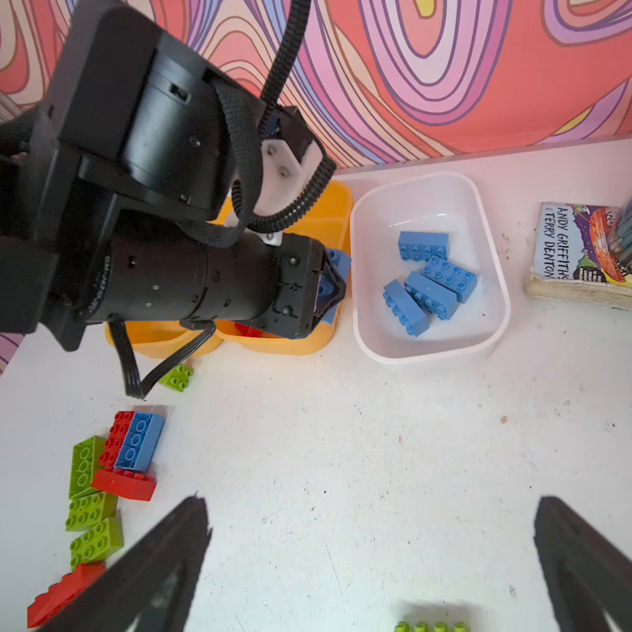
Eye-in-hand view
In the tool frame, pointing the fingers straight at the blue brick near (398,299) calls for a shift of 1.7in right and 3.5in down.
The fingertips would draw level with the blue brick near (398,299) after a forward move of 12.8in.
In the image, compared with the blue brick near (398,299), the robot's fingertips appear lower.
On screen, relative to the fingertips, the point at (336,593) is lower.
